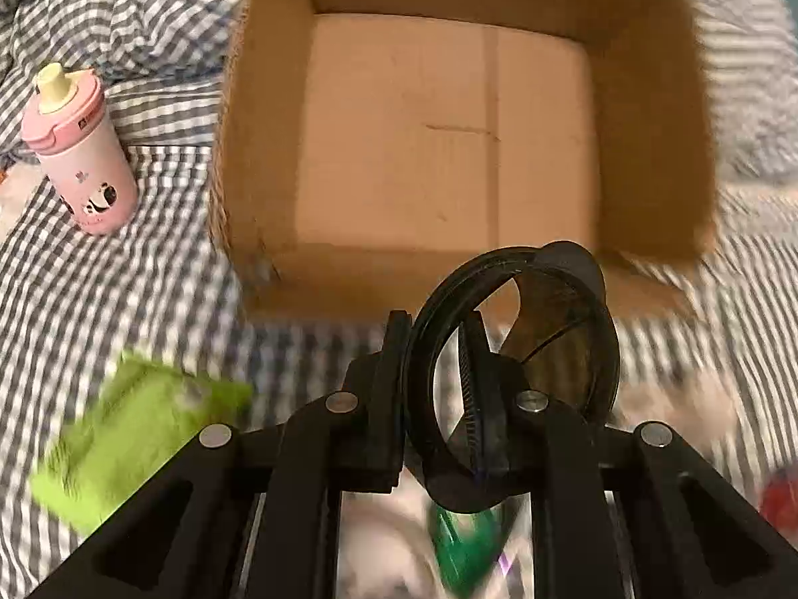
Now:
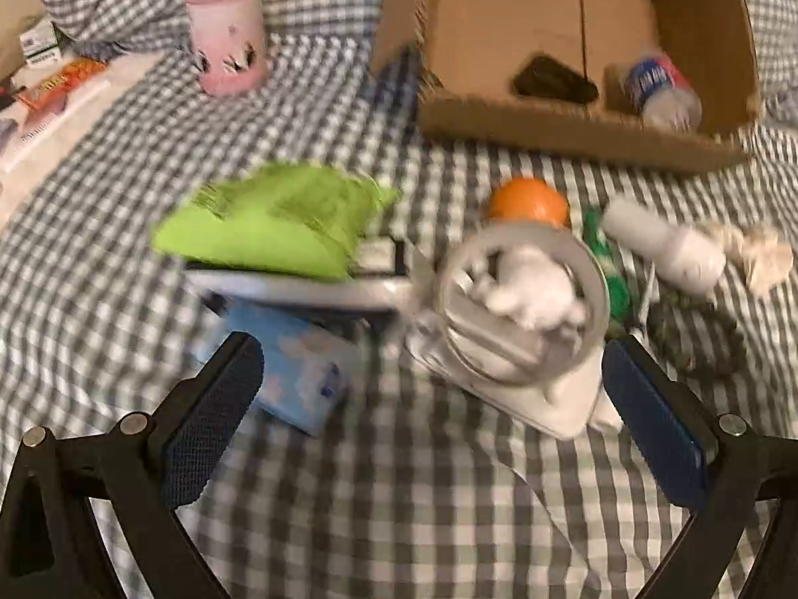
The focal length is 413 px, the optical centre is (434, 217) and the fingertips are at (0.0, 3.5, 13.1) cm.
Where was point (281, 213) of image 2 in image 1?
[109, 494]
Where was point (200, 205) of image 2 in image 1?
[51, 468]
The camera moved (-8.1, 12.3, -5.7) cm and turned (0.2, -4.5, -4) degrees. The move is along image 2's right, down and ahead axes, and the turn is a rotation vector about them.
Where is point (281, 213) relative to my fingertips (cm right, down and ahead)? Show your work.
Same point in image 1: (109, 494)
Lens distortion: too large to triangulate
Estimated depth ≈ 18.3 cm
Right of the camera ≈ -7.1 cm
Down from the camera ≈ -0.2 cm
From the fingertips = (right, down, depth) - fingertips = (-7.1, -0.2, 18.3) - (0.0, 3.5, 13.1) = (-7.1, -3.7, 5.2) cm
Between the fingers? no
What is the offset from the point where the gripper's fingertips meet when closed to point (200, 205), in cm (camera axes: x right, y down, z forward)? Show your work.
Same point in image 1: (51, 468)
Lens distortion: too large to triangulate
Estimated depth ≈ 17.9 cm
Right of the camera ≈ -11.5 cm
Down from the camera ≈ -0.6 cm
From the fingertips = (right, down, depth) - fingertips = (-11.5, -0.6, 17.9) - (0.0, 3.5, 13.1) = (-11.5, -4.1, 4.8) cm
Between the fingers? no
